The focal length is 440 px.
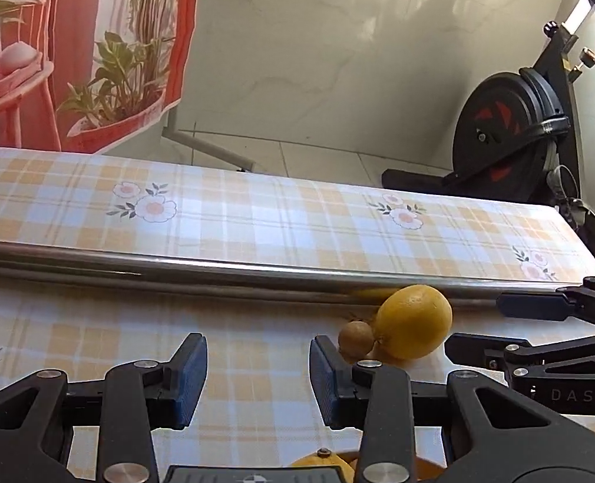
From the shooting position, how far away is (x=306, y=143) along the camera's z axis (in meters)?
1.554

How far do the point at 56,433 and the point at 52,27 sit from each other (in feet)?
2.583

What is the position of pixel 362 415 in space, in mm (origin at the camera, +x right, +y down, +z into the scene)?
(16, 42, 101)

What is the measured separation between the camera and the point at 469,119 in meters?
1.384

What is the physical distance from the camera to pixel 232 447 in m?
0.250

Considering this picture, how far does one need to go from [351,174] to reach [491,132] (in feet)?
1.654

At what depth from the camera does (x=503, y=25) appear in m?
1.358

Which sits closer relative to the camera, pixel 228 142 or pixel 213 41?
pixel 213 41

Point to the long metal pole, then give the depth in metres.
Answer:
[88,261], 0.294 metres

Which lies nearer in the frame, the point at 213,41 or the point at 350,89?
the point at 213,41

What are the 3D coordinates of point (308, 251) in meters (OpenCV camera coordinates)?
(0.011, 0.009, 0.405)

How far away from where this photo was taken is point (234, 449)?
249 mm

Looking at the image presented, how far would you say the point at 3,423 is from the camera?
0.229ft

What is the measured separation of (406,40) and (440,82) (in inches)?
8.55

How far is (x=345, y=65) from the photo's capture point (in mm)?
1376

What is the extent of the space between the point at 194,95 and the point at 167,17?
0.402 meters

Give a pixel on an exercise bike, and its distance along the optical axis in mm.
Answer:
(518, 137), 1139 mm

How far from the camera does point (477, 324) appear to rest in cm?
38.6

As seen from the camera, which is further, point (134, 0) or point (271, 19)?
point (271, 19)
